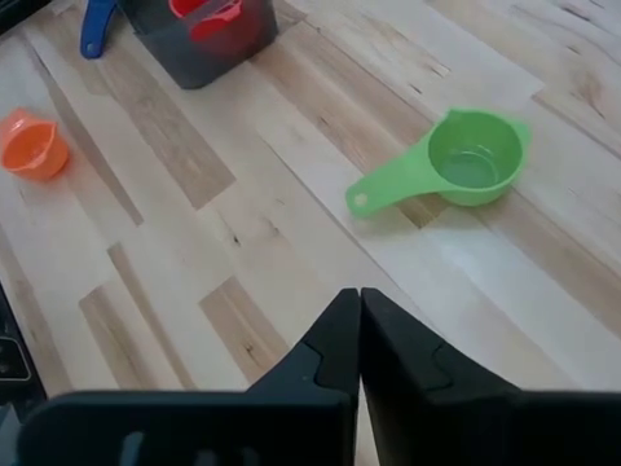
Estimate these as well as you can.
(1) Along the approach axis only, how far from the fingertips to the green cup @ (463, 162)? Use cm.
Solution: 24.7 centimetres ahead.
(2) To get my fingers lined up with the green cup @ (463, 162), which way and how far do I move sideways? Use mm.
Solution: I'd say 106 millimetres right.
